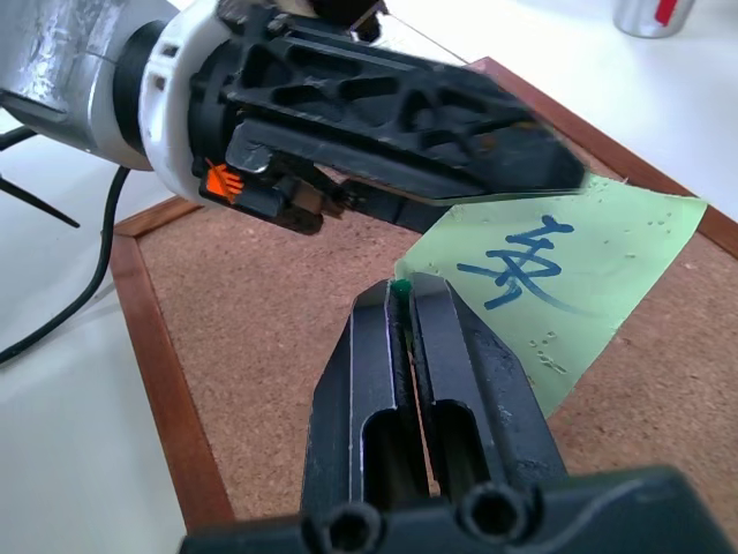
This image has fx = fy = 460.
The distance between the lens and pixel <607, 392> is 7 inches.
In this image, the depth of the green-headed pushpin at <399, 286> is roughly 4 inches.
The nearer to the camera, of pixel <423, 23> and pixel <235, 159>, is pixel <235, 159>.
The range from the camera to the green note at <564, 296> is 4 inches.
From the camera's viewpoint, the closer of pixel <224, 449> and pixel <339, 104> is pixel <339, 104>.
